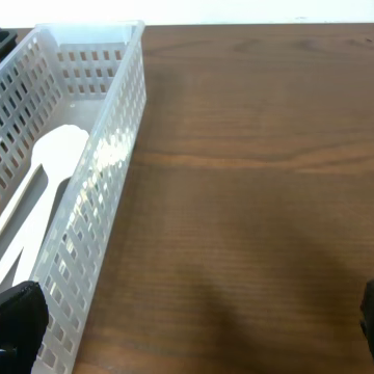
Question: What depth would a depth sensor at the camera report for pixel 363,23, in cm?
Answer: 51.9

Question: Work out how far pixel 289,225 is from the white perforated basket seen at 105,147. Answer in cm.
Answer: 15.6

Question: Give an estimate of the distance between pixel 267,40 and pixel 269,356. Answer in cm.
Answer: 44.1

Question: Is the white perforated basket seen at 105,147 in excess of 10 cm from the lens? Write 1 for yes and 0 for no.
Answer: 1

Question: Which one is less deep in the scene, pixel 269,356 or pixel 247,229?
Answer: pixel 269,356

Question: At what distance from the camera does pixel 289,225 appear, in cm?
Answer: 27.0

